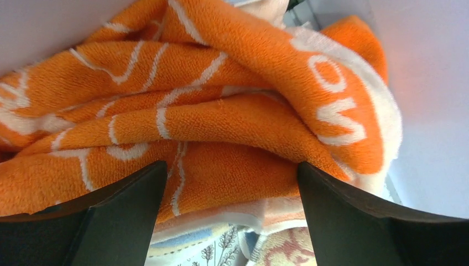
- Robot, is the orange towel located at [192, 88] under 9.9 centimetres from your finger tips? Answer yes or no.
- Yes
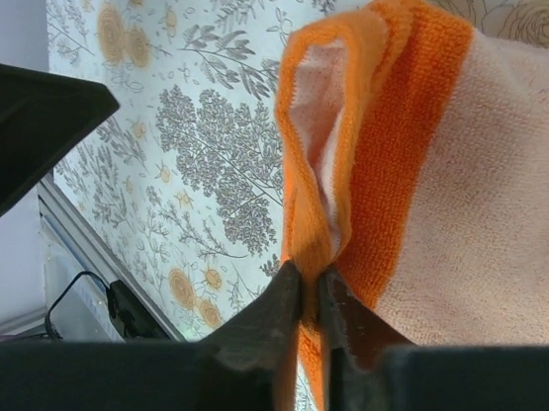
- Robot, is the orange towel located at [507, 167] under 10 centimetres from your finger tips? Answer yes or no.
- Yes
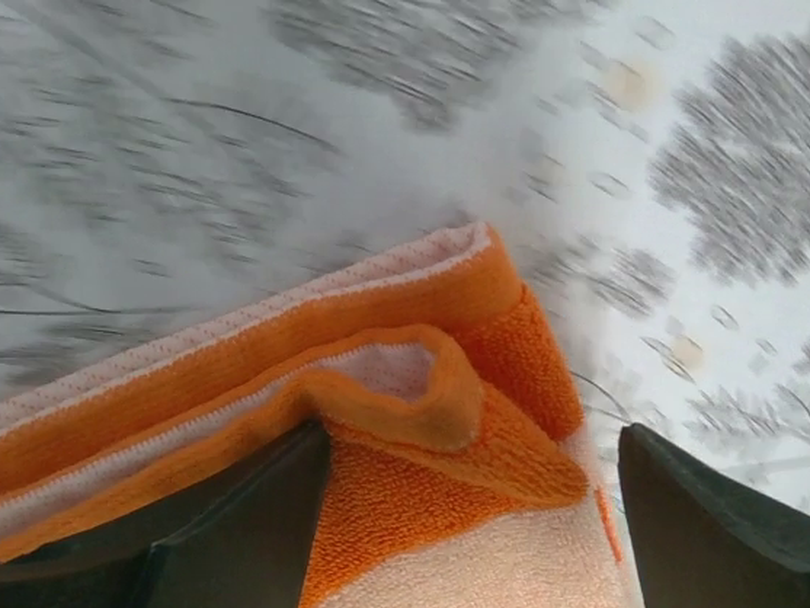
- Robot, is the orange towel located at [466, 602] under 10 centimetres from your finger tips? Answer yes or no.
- Yes
